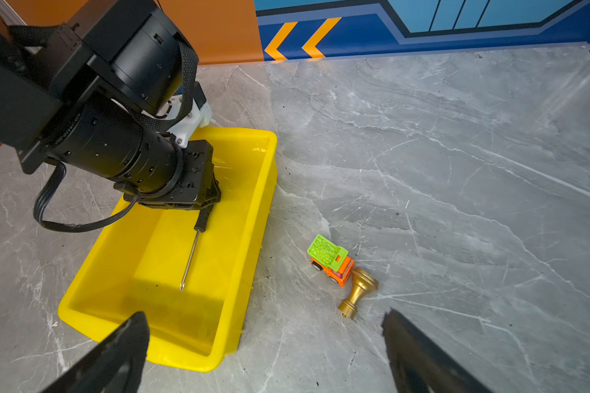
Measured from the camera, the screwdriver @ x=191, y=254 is 12 inches away.
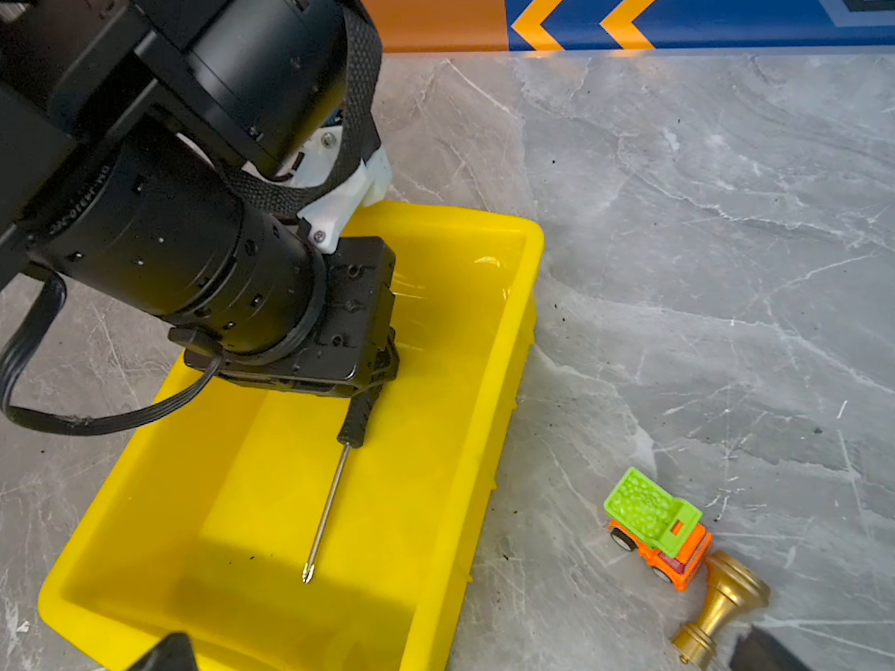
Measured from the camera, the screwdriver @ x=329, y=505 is 12 inches away.
